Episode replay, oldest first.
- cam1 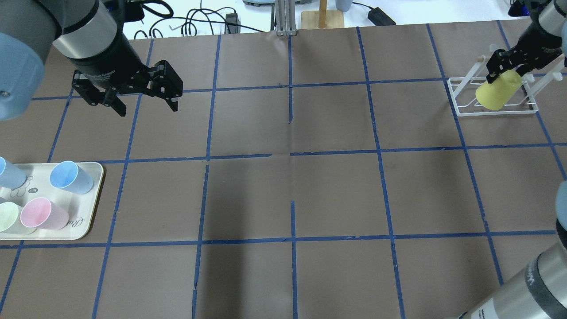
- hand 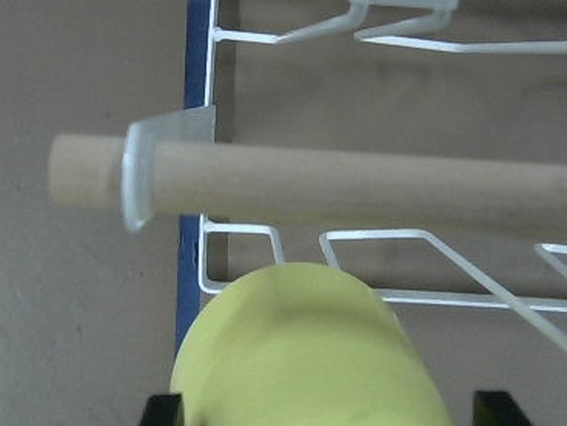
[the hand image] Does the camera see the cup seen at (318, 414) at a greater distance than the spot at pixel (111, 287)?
No
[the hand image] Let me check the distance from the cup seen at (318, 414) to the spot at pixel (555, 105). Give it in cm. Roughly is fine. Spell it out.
Twenty-one centimetres
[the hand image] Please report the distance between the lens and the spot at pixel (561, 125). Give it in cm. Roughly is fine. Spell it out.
Thirty centimetres
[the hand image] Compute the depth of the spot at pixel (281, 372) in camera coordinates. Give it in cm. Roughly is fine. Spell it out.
Fifteen centimetres
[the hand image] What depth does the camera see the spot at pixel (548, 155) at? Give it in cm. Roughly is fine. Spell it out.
Thirty centimetres
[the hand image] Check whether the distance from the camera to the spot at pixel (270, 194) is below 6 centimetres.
No
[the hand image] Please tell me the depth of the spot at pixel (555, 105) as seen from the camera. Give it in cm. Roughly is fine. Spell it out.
Twenty-nine centimetres
